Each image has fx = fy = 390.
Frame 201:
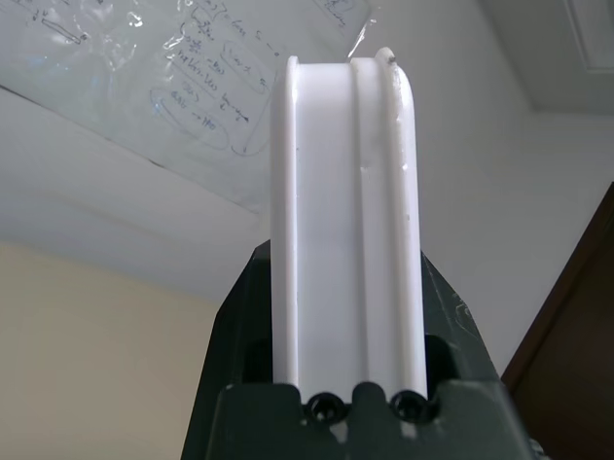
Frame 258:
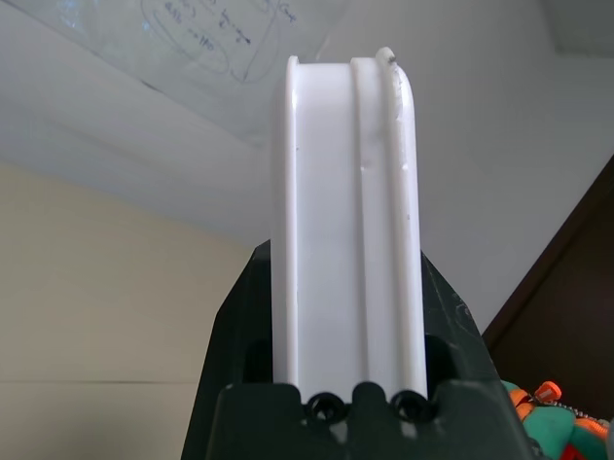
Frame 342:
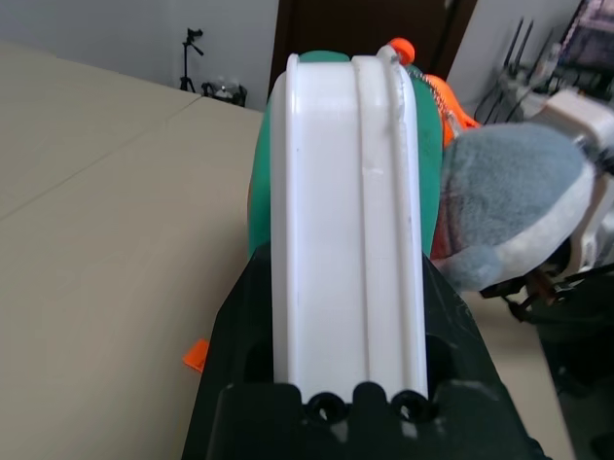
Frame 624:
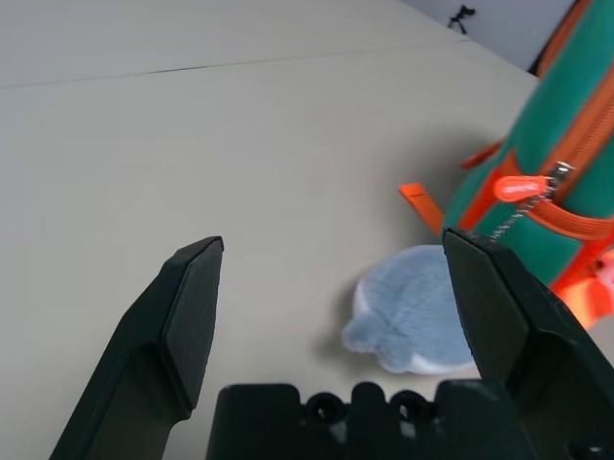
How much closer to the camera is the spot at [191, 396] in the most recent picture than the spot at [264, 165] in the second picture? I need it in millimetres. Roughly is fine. 1279 mm
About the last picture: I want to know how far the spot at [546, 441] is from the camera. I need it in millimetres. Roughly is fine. approx. 74 mm
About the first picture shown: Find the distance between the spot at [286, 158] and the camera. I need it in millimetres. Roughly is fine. approx. 77 mm
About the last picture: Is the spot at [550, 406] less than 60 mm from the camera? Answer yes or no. no
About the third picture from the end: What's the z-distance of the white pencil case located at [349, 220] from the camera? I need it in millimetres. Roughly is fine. approx. 75 mm
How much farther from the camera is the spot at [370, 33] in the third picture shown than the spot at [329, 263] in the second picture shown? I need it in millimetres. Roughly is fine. 2015 mm
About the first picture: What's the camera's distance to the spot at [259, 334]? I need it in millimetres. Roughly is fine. approx. 79 mm
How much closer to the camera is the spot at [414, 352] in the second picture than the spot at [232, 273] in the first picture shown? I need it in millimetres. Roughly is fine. 1335 mm
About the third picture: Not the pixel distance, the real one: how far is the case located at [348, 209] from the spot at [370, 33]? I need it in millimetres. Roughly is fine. approx. 2303 mm
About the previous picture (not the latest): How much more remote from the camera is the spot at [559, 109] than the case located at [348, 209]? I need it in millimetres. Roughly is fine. approx. 154 mm
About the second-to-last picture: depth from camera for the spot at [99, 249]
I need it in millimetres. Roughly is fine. approx. 374 mm
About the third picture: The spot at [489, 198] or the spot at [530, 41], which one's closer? the spot at [489, 198]
